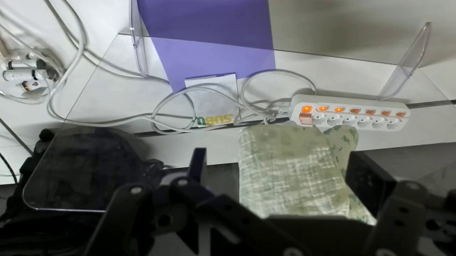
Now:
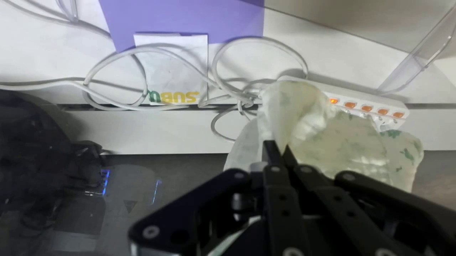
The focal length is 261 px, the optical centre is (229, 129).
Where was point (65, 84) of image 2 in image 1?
[139, 119]
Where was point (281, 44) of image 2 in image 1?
[291, 72]
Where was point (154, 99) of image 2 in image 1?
[201, 123]
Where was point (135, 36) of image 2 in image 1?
[185, 81]
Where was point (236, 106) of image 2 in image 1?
[262, 121]
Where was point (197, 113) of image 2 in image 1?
[233, 129]
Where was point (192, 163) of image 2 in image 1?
[233, 170]
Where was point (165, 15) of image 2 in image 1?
[205, 64]
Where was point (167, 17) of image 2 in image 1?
[207, 65]
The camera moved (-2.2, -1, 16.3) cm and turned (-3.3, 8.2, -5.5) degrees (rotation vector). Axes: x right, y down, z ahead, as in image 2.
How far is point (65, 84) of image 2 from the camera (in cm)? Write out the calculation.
Match in image 1: (139, 119)
Lens distortion: small
Without the rotation = (139, 119) rotated by (3.3, -8.2, 5.5) degrees = (96, 92)
Parallax in x = 96 - 65 = 31 px
Pixels from centre = 96 - 229 = -133 px
Depth = (focal length * move right - pixels from centre * move ahead) / parallax = (261 * (-2.2) - (-133) * 16.3) / 31 = (-574.2 - (-2167.9)) / 31 = 1593.7 / 31 = 51.4 cm
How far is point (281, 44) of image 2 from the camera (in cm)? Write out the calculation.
Match in image 1: (291, 72)
Lens distortion: small
Without the rotation = (291, 72) rotated by (3.3, -8.2, 5.5) degrees = (259, 62)
Parallax in x = 259 - 281 = -22 px
Pixels from centre = 259 - 229 = 30 px
Depth = (focal length * move right - pixels from centre * move ahead) / parallax = (261 * (-2.2) - 30 * 16.3) / (-22) = (-574.2 - 489) / (-22) = -1063.2 / (-22) = 48.3 cm
